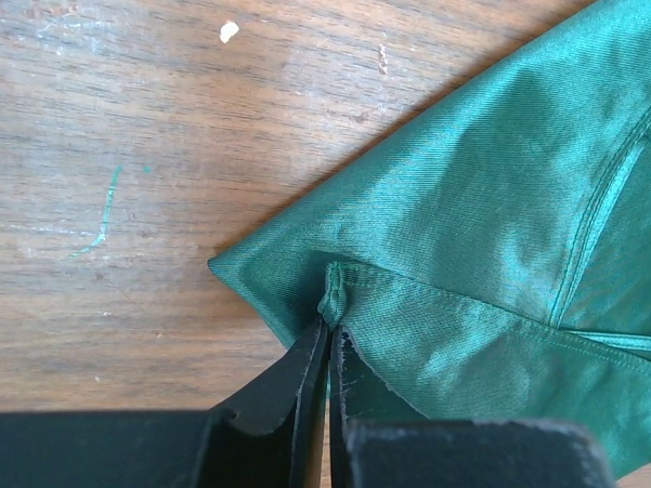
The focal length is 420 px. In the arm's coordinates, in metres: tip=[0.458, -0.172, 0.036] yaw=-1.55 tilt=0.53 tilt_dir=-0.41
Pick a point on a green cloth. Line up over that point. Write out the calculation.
Green cloth: pixel (502, 253)
Where the gripper would land: (325, 319)
Offset right in the image ≈ 0.076 m
Offset up in the image ≈ 0.017 m
Image right, in the arm's axes = (cos(yaw), sin(yaw)) = (cos(-1.55), sin(-1.55)) = (0.021, -1.000)
Image up, in the arm's axes = (-sin(yaw), cos(yaw)) = (1.000, 0.021)
Move = offset right · image right + offset up · image up = 0.076 · (0.021, -1.000) + 0.017 · (1.000, 0.021) = (0.019, -0.076) m
Goal = tip + move = (0.458, -0.172) + (0.019, -0.076) = (0.477, -0.248) m
Distance to move = √(0.019² + (-0.076)²) = 0.078 m
Lined up before moving (within 0.02 m)? 0.078 ≥ 0.02, so no
